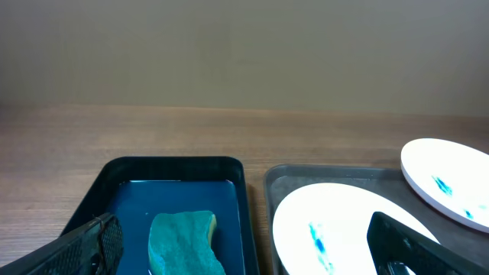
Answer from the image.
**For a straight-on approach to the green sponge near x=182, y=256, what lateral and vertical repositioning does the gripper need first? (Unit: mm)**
58mm to the left, then 128mm down.

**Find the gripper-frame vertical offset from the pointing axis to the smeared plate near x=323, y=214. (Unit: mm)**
160mm down.

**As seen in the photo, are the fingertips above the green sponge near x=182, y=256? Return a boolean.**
True.

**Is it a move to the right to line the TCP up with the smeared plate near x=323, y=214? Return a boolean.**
True

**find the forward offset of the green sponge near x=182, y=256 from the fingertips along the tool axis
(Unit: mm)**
Around 87mm.

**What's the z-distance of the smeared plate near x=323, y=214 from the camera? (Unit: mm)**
Around 325mm.

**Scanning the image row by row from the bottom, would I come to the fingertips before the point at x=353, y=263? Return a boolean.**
False.

